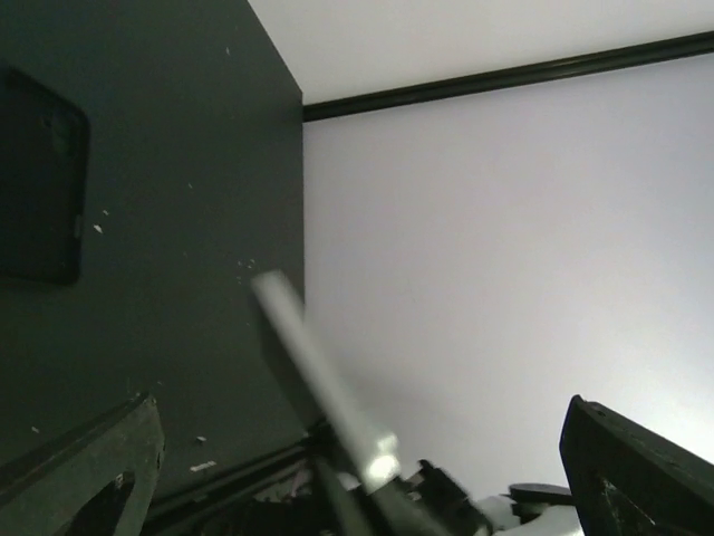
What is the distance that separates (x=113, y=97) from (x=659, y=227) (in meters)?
0.86

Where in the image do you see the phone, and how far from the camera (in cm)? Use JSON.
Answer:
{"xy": [318, 374], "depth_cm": 11.9}

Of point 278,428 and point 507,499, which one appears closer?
point 507,499

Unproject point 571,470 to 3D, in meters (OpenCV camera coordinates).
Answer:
(0.044, 0.041, 0.090)

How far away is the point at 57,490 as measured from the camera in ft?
0.21

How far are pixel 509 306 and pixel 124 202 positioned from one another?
0.66 m

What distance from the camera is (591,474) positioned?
83mm

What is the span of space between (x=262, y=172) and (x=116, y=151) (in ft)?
1.05

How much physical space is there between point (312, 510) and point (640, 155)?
881 millimetres

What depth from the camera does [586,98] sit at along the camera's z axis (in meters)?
0.86

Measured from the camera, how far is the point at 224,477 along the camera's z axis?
525mm

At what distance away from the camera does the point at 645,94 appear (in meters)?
0.83

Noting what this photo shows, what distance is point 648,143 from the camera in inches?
32.09

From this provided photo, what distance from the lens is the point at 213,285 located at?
536mm

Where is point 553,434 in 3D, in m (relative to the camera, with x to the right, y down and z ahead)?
(0.340, 0.282, 0.753)

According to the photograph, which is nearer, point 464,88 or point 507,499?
point 507,499

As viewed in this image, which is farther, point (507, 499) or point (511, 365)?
point (511, 365)

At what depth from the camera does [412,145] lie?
0.94 meters
